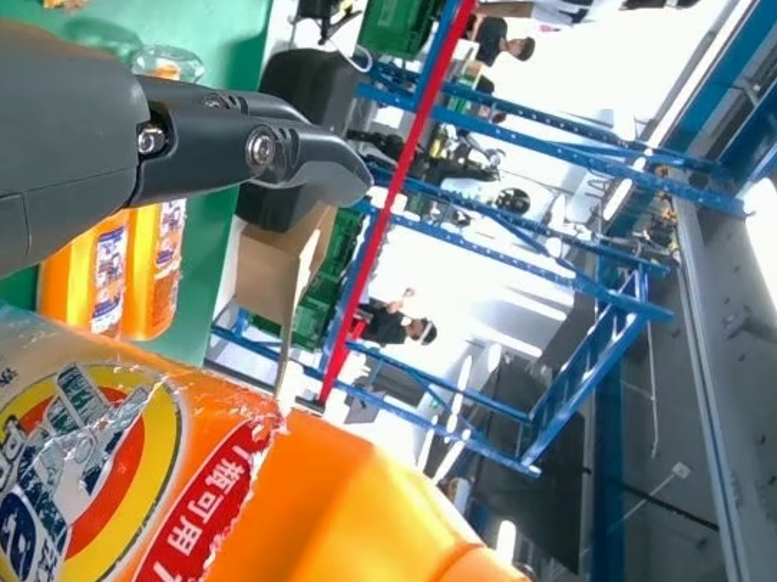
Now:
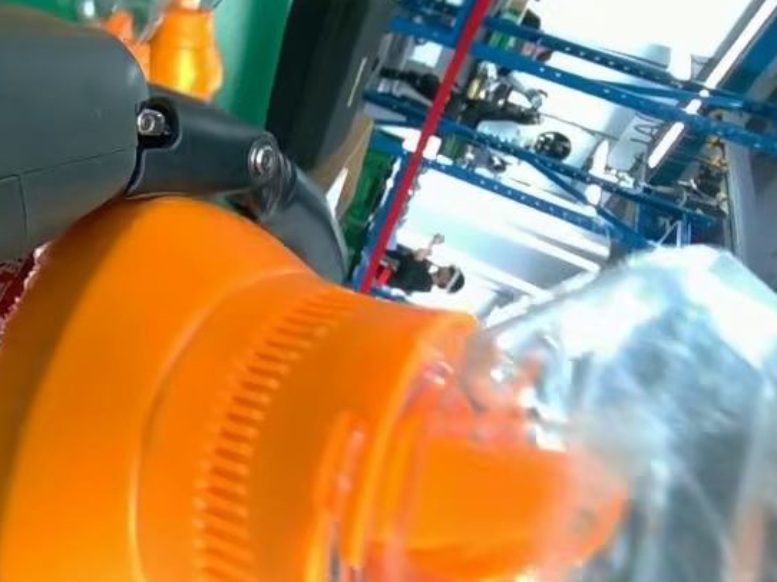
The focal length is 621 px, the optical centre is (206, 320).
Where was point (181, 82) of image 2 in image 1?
hidden
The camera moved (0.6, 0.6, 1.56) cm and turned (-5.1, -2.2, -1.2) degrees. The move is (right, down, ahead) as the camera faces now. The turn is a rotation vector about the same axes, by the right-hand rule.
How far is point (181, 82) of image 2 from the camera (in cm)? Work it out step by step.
Same point in image 1: hidden, so can't triangulate
Depth by eye ≈ 58.2 cm
